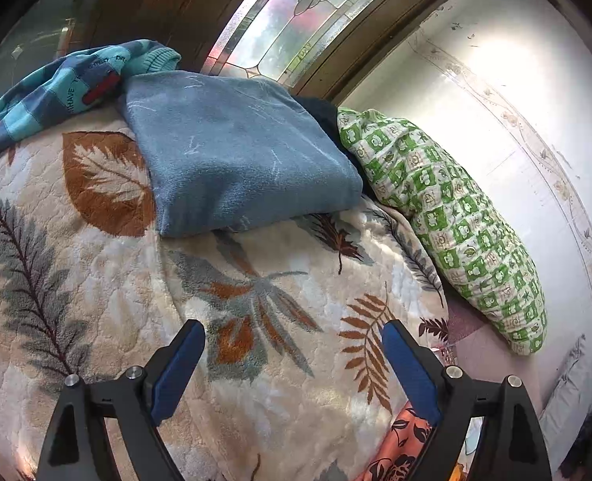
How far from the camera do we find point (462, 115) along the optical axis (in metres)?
0.634

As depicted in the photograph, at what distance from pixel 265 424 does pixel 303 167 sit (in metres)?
0.264

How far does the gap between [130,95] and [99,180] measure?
118mm

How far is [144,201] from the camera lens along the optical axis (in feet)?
0.606

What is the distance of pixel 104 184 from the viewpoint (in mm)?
165

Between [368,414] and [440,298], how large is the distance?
290mm

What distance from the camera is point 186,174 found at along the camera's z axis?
0.175 m

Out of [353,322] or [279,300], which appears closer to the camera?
[279,300]

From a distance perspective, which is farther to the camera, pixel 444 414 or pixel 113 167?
pixel 113 167

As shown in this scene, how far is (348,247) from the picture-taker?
1.151 ft

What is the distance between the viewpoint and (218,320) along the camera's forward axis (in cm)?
17.9

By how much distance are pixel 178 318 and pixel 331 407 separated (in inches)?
6.47

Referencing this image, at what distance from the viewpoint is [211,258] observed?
0.677 feet

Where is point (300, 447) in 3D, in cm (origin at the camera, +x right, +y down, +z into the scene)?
(0.5, 17.5, 15.1)

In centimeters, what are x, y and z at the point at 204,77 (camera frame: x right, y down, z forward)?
(-12.0, -22.1, 25.5)

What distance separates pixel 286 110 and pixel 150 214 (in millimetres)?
269

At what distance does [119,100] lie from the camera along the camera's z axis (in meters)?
0.204

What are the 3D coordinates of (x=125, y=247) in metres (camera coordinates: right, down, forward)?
(-0.134, 0.003, 0.156)

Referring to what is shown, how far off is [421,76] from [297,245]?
3.117ft

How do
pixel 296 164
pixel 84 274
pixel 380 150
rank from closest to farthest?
pixel 84 274
pixel 296 164
pixel 380 150

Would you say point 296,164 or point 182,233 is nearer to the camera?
point 182,233

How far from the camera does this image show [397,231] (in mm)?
447

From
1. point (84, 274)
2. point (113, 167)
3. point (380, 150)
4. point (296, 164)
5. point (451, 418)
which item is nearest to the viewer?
point (451, 418)
